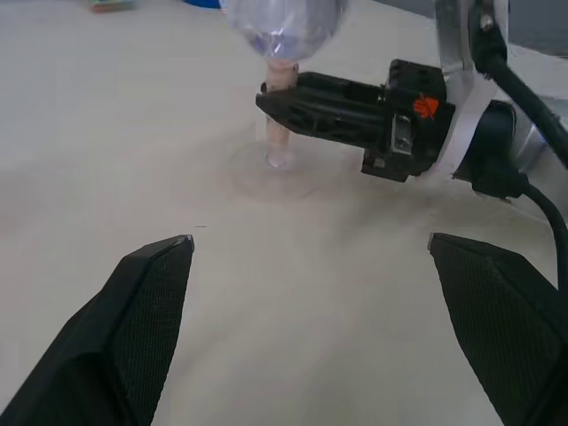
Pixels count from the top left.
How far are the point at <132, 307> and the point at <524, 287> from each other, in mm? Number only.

75

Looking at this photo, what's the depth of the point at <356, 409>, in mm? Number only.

139

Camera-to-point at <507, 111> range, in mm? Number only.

182

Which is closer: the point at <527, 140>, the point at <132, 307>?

point at <132, 307>

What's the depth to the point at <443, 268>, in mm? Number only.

95

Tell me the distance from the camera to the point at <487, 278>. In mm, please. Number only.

75

